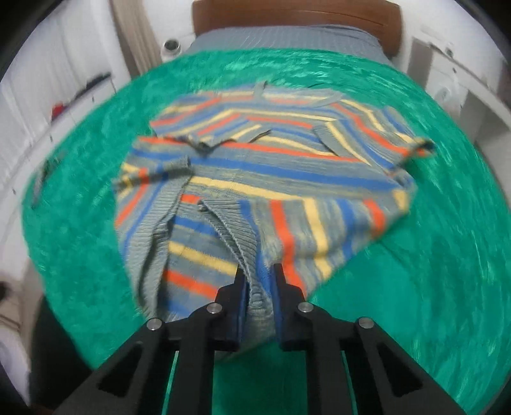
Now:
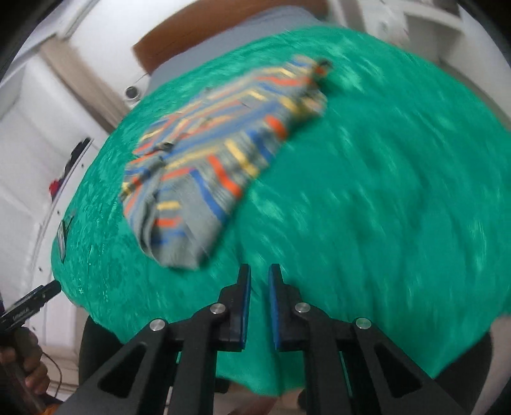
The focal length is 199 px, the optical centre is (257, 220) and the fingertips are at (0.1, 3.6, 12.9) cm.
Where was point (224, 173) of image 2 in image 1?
[292, 253]
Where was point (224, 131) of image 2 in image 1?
[296, 174]
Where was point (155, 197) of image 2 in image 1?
[168, 227]
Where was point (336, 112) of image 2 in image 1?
[419, 214]
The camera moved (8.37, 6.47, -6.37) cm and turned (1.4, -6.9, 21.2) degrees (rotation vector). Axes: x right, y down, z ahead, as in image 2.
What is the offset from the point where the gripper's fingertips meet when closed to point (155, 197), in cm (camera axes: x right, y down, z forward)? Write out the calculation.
In image 1: (168, 227)
Lens distortion: too large to triangulate
Depth ≈ 24.5 cm
Right of the camera ≈ -14.0 cm
Down from the camera ≈ -3.2 cm
Offset = (right, down, depth) - fingertips = (-14.0, -3.2, 24.5) - (0.1, 3.6, 12.9) = (-14.1, -6.8, 11.6) cm
Would the fingertips close on that exact spot? no
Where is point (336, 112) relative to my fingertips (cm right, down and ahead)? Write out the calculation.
In image 1: (419, 214)
Lens distortion: too large to triangulate
Depth ≈ 21.2 cm
Right of the camera ≈ 10.1 cm
Down from the camera ≈ -13.8 cm
Offset = (right, down, depth) - fingertips = (10.1, -13.8, 21.2) - (0.1, 3.6, 12.9) = (10.0, -17.4, 8.3) cm
Would the fingertips close on that exact spot? no
